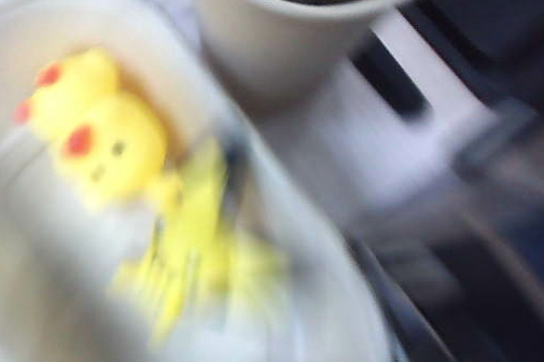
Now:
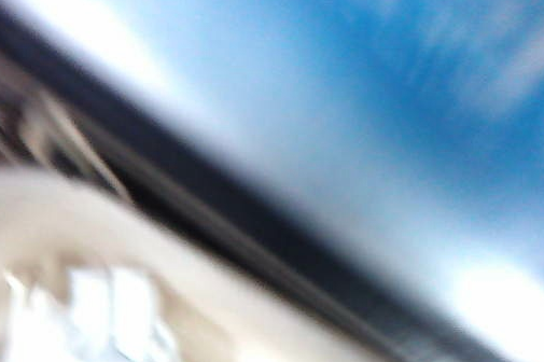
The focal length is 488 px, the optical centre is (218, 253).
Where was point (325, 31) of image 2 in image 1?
out of view
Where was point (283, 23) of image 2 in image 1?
out of view
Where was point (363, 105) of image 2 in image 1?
out of view
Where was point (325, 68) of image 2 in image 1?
out of view
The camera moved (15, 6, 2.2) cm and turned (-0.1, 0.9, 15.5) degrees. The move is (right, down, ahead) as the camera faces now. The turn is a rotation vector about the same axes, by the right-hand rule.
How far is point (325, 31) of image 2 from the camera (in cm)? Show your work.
Match in image 1: out of view, so can't triangulate
Estimated depth ~ 15.0 cm
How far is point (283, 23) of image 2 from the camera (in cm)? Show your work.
Match in image 1: out of view, so can't triangulate
Estimated depth ~ 15.0 cm
